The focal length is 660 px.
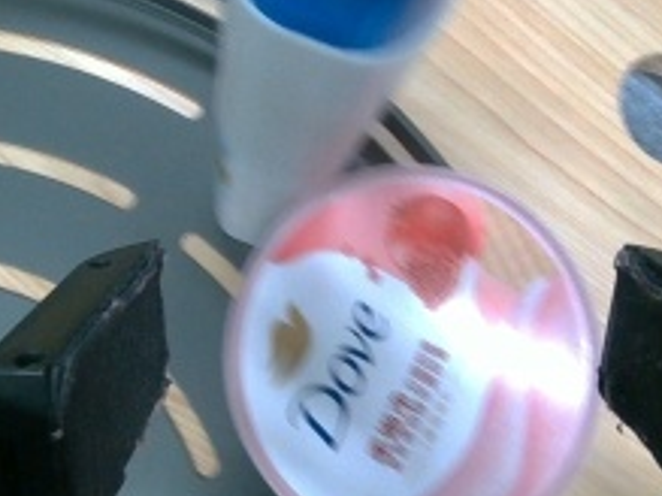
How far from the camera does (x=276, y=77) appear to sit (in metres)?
0.101

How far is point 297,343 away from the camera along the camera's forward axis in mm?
157

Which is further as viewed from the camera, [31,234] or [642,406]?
[31,234]

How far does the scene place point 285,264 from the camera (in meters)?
0.160

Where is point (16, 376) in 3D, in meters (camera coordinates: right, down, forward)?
(-0.032, 0.013, 0.066)

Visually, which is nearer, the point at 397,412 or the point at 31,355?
the point at 31,355

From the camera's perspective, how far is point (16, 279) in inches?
8.37

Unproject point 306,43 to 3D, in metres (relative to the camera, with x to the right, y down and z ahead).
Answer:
(-0.003, -0.027, 0.089)

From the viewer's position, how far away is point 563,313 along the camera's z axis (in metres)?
0.171

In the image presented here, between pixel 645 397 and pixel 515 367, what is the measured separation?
2.98 inches

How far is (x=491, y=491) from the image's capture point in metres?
0.159

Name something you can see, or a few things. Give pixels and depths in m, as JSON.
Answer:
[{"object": "Dove jar", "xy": [415, 361], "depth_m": 0.161}]

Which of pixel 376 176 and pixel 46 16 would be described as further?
pixel 46 16

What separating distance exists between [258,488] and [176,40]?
15.9cm

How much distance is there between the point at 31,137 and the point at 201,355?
94 mm

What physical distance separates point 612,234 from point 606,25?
0.089 metres

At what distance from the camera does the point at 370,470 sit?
15.4cm

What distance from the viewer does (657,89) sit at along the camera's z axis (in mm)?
276
